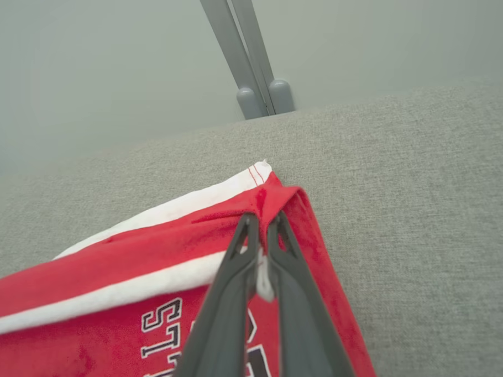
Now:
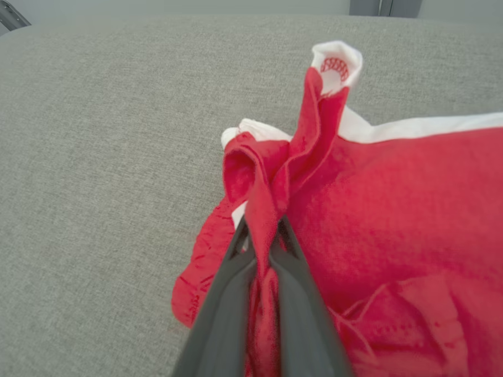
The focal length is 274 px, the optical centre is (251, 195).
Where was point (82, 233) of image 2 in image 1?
out of view
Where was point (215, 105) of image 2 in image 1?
[87, 218]
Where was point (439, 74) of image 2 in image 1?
[236, 157]
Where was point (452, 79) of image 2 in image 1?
[244, 159]
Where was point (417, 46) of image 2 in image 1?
[227, 141]
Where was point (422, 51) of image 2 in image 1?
[230, 143]
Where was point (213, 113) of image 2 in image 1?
[84, 223]
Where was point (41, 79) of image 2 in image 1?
out of view
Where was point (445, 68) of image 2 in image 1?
[241, 152]
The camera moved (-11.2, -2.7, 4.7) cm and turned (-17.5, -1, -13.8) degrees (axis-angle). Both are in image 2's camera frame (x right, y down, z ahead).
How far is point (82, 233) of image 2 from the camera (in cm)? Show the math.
Same point in image 1: out of view, so can't triangulate
Depth ≈ 17.4 cm
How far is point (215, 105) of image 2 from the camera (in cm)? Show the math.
Same point in image 1: (87, 218)
Lens distortion: small
With the camera's turn undone = (87, 218) rotated by (17.5, 1, 13.8) degrees = (96, 93)
Parallax in x = 96 - 215 = -119 px
Pixels from centre = 96 - 251 = -155 px
Depth = (focal length × move right - pixels from centre × move ahead) / parallax = (274 × (-11.2) - (-155) × 4.7) / (-119) = (-3068.8 - (-728.5)) / (-119) = -2340.3 / (-119) = 19.7 cm
